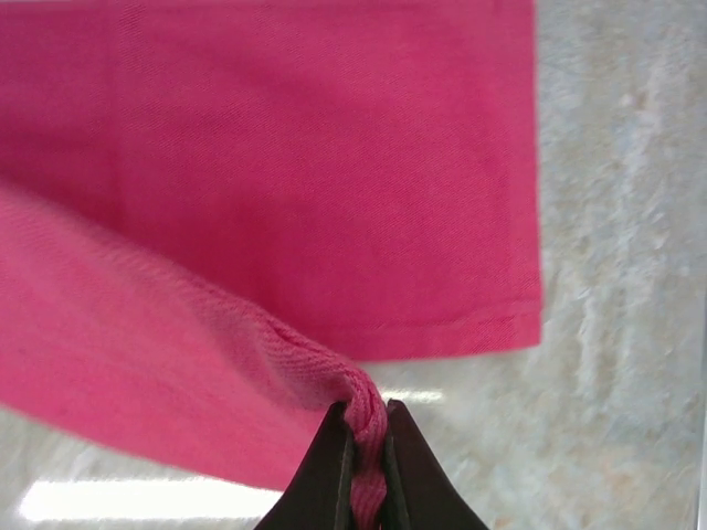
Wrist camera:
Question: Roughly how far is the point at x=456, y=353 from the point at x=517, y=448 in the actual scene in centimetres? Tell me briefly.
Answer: Around 7.3cm.

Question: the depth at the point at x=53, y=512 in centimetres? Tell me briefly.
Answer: It's about 25.4cm away.

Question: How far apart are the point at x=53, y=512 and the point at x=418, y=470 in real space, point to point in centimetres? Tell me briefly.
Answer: Roughly 29.2cm.

